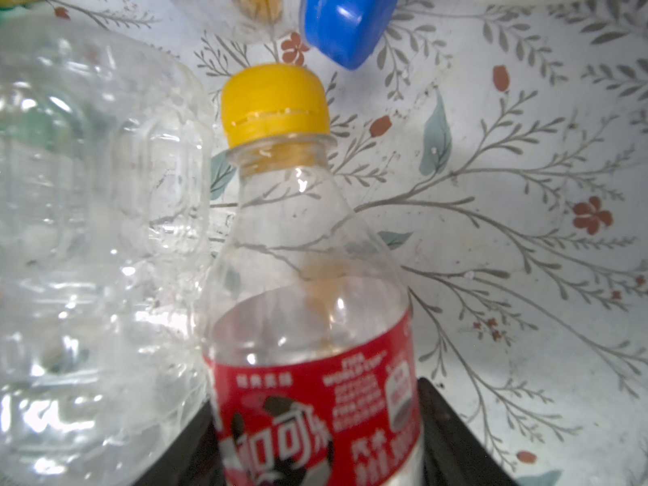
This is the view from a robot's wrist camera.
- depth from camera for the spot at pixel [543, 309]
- roughly 11.4 cm
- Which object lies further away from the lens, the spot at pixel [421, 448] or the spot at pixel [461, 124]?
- the spot at pixel [461, 124]
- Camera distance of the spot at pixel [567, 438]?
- roughly 11.9 cm
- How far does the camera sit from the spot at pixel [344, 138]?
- roughly 11.7 cm
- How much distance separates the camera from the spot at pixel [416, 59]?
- roughly 11.0 cm
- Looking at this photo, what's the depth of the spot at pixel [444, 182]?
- roughly 11.4 cm
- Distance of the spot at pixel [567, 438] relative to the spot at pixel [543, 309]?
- roughly 5.6 cm
